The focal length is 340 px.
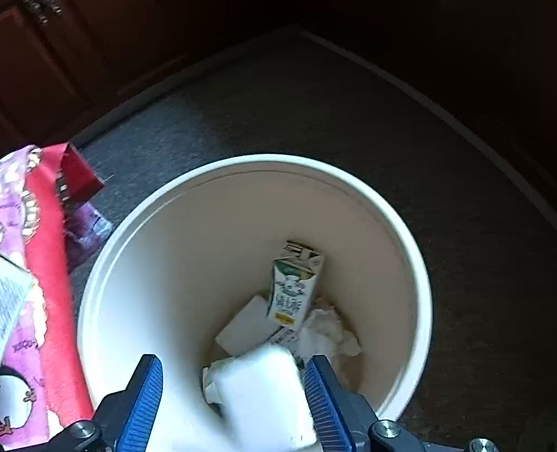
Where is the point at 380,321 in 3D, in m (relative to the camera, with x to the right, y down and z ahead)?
(0.102, 0.090, 0.315)

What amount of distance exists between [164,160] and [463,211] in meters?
0.872

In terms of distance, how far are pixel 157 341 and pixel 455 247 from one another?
2.163 feet

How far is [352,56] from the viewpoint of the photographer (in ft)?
3.623

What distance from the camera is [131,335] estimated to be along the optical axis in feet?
0.936

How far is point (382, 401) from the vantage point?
0.196 m

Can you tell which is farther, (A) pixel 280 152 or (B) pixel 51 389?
(A) pixel 280 152

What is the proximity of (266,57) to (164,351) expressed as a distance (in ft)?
4.059

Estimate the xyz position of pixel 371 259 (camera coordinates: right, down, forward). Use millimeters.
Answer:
(83, 28, 295)

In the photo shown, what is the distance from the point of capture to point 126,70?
42.27 inches

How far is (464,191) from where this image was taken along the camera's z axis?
78.0 centimetres

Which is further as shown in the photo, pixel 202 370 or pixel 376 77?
pixel 376 77

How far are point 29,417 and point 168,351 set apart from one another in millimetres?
233

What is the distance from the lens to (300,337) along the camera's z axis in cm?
41.2

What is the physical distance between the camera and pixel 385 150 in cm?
88.9

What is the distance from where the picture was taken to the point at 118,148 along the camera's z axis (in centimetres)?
112.4

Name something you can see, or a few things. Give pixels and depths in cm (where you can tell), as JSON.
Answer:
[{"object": "blurred white box", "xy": [263, 399]}, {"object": "milk carton", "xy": [294, 291], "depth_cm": 38.1}, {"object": "white bin", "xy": [413, 273], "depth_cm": 22.2}]

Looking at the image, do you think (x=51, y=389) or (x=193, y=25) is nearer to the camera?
(x=51, y=389)
